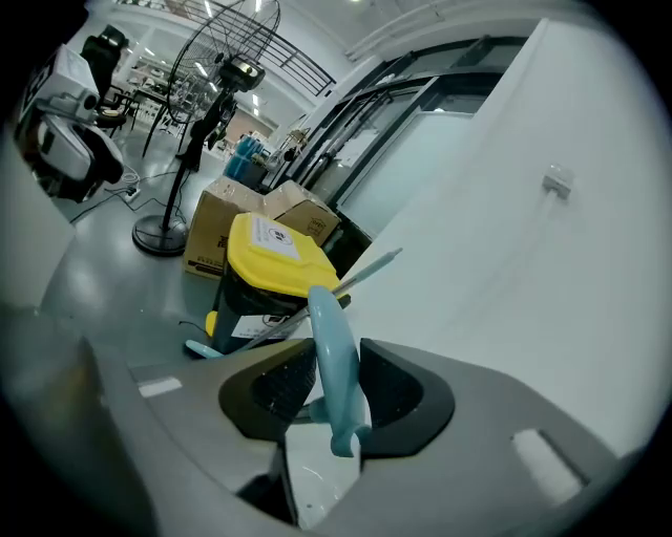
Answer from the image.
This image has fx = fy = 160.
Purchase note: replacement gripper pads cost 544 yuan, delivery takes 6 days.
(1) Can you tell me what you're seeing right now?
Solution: I'm holding a blue-green object between my black gripper jaws in an indoor workspace, beside a white wall, with various items standing on the floor ahead.
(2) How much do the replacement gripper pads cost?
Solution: The replacement gripper pads cost 544 yuan.
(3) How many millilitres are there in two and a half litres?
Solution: There are 2,500 millilitres in two and a half litres.
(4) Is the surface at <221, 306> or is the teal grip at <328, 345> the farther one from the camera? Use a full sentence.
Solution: Between the surface at <221, 306> and the teal grip at <328, 345>, the one lying at greater depth is the surface at <221, 306>.
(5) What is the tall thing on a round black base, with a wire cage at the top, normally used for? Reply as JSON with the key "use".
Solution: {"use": "blowing air to cool people or a room"}
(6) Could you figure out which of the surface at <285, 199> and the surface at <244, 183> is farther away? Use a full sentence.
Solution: As for the surface at <285, 199> and the surface at <244, 183>, the farther away is the surface at <244, 183>.
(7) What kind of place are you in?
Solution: An indoor office or workshop space
